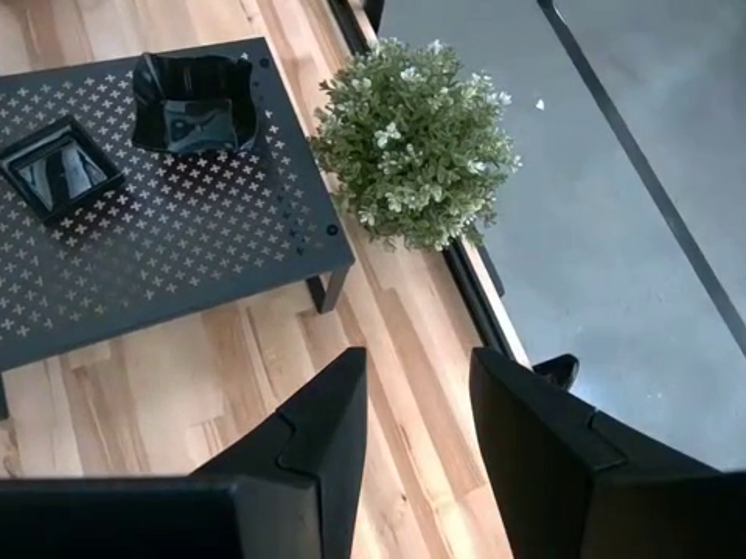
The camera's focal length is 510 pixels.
**Question:** For the glossy black wavy-rimmed mini plate seen at column 198, row 111 to be deleted by the crop, which half of the frame should be trimmed off, left or right? Return JSON.
**Answer:** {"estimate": "left"}

**Question:** Want the small square plate seen at column 55, row 165 closer to the image centre? Push it from which side, left or right? Return JSON.
**Answer:** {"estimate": "left"}

